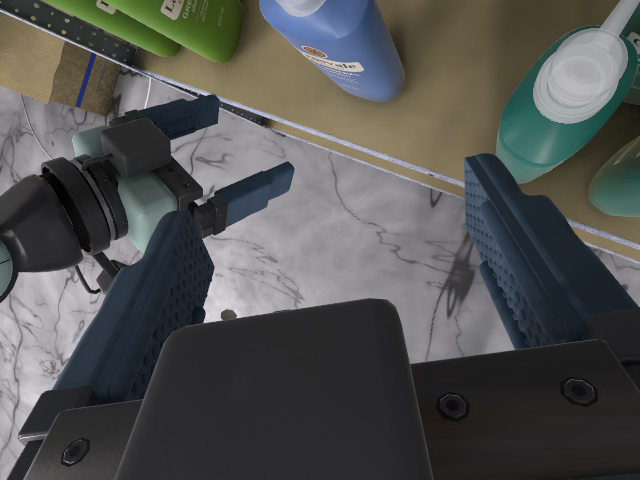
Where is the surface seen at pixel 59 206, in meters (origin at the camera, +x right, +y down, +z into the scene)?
(-0.163, -0.021, 0.275)

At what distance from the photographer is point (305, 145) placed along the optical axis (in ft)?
3.472

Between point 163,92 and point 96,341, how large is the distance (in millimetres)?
1221

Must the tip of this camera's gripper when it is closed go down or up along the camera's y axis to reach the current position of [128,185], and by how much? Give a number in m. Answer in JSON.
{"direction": "up", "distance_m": 0.029}

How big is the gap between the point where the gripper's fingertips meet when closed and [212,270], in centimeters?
4.9

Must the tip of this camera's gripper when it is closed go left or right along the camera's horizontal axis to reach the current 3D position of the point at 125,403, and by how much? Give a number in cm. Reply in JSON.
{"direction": "left", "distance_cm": 3.8}

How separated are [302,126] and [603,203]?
332 millimetres

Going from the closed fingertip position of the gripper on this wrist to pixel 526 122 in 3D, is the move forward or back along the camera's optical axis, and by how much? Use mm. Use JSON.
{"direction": "forward", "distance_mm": 121}

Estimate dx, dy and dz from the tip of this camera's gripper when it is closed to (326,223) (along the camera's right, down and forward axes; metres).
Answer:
(0.012, -0.031, 0.889)

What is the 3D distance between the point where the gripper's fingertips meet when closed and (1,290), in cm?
22.2

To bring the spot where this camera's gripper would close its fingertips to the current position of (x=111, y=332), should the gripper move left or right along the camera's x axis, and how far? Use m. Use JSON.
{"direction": "left", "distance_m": 0.055}

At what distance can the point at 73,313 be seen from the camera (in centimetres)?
133.1

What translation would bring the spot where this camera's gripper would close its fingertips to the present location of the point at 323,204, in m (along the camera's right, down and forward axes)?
(0.005, -0.076, 0.890)

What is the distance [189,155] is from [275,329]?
1.191m

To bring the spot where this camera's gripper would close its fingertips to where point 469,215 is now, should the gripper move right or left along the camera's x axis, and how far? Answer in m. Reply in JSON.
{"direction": "right", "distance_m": 0.047}

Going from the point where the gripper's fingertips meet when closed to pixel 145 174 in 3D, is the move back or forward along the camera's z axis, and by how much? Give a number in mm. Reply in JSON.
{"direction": "forward", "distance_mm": 152}

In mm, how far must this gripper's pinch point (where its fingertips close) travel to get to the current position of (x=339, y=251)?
882

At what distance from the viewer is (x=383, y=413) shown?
43 millimetres

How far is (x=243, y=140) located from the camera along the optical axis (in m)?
1.115

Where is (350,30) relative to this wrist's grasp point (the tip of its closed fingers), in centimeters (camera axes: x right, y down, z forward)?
(1.9, -14.5, 16.5)
